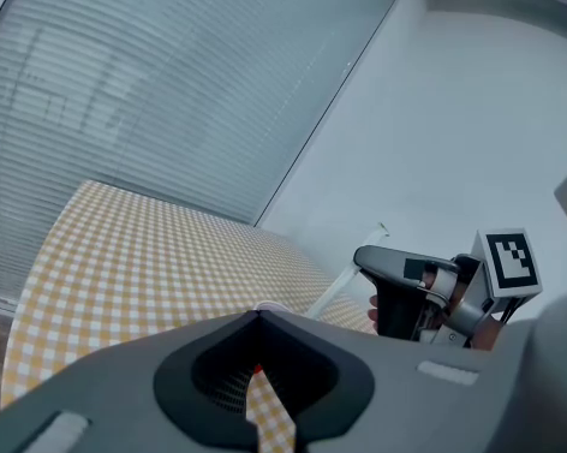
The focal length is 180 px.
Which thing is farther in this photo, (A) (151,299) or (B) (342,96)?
(B) (342,96)

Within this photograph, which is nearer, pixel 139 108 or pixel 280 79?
pixel 139 108

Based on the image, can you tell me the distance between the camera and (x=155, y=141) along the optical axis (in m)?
0.376

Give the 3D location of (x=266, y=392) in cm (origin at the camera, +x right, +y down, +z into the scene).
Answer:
(-1.3, 19.3, 16.6)

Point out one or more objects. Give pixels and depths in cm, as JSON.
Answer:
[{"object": "straw", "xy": [344, 282], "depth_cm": 20.2}]

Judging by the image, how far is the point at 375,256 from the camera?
7.29 inches

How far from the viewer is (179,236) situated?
0.352m

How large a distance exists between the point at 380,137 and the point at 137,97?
2.472 ft

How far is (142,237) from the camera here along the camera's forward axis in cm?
27.1

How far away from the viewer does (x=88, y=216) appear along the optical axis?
209 millimetres

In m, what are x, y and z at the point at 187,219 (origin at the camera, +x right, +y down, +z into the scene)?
(-0.253, -0.020, 0.439)

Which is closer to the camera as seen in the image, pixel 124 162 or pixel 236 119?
pixel 124 162

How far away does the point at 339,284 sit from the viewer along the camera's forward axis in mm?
202

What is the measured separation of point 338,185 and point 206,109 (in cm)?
52.8

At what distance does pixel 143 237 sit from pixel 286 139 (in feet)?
1.817

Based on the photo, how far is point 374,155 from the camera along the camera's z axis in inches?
24.11

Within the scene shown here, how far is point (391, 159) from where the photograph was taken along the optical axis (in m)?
0.577

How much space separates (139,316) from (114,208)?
0.261 metres
